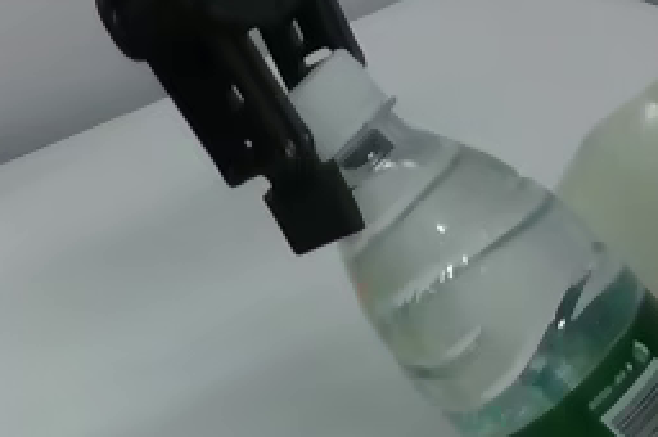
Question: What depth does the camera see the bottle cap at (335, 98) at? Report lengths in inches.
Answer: approx. 14.7 in

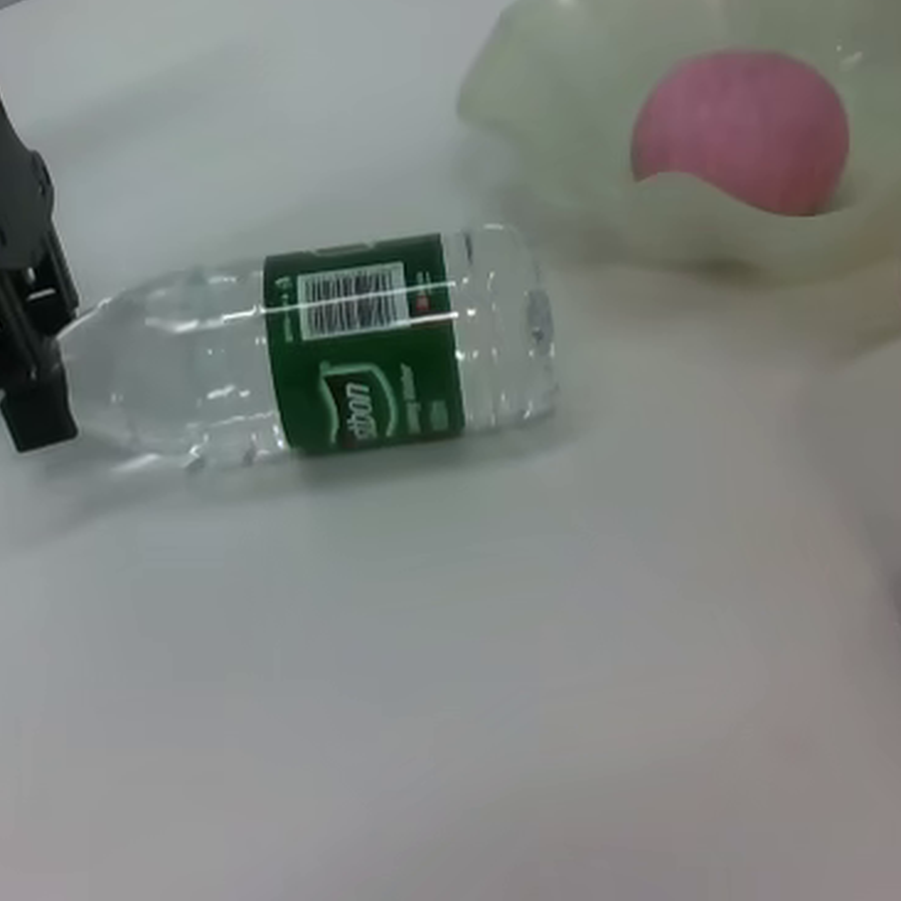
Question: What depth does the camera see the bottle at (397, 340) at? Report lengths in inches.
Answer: approx. 17.0 in

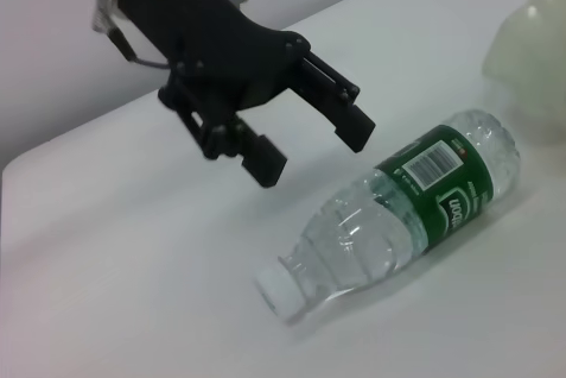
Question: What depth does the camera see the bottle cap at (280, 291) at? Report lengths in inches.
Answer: approx. 16.2 in

